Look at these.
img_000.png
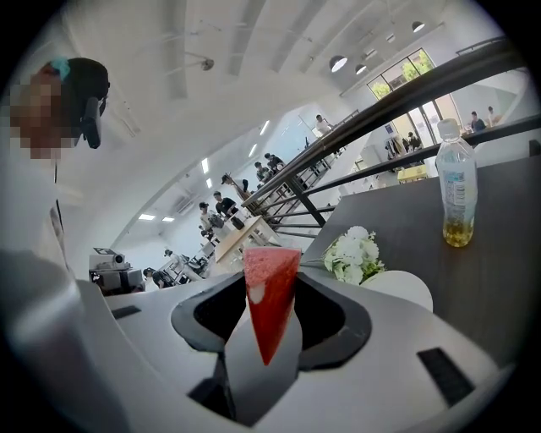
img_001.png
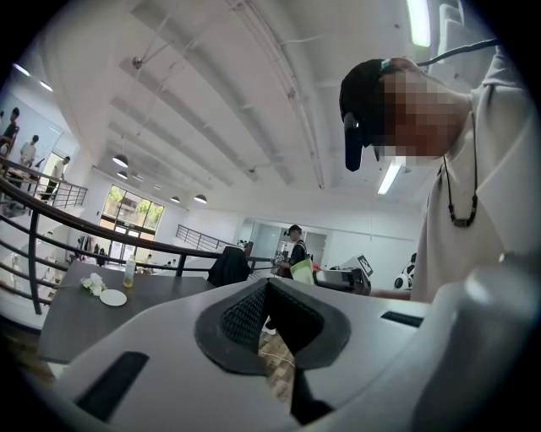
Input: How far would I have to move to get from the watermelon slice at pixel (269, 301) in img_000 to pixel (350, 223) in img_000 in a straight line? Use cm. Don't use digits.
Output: forty-one centimetres
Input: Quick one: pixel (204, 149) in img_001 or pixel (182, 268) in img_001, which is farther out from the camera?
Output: pixel (204, 149) in img_001
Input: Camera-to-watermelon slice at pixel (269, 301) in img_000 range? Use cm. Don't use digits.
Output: eight centimetres
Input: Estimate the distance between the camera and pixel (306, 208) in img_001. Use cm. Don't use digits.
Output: three hundred ninety-one centimetres
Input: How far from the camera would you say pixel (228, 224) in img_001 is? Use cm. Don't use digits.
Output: five hundred thirty-three centimetres
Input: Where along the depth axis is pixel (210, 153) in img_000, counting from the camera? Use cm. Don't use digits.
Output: two hundred sixteen centimetres
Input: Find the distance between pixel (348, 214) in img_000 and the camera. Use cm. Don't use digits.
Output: forty-three centimetres
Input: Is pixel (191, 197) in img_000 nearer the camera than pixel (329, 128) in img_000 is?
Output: no
